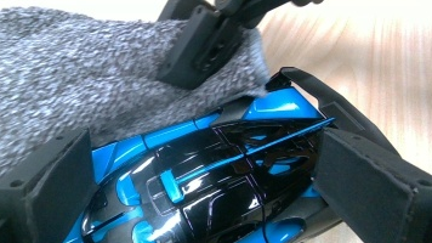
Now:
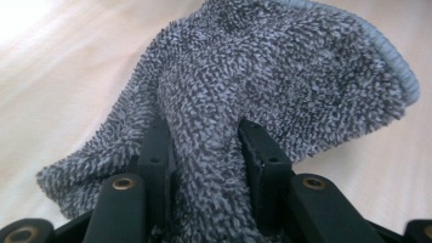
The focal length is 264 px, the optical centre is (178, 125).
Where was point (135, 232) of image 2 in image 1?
on the gripper
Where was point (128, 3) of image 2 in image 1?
out of view
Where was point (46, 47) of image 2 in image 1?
out of view
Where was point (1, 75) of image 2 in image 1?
out of view
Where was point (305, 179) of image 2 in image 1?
on the gripper
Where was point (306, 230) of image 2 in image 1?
on the gripper
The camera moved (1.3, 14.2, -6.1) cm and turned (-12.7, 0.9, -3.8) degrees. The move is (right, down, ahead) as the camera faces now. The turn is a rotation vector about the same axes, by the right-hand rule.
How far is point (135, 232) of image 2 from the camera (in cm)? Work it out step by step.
Same point in image 1: it moves with the camera, so can't triangulate
Depth ≈ 5.3 cm
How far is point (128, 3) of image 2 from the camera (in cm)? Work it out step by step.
Same point in image 1: out of view, so can't triangulate
Depth ≈ 15.8 cm
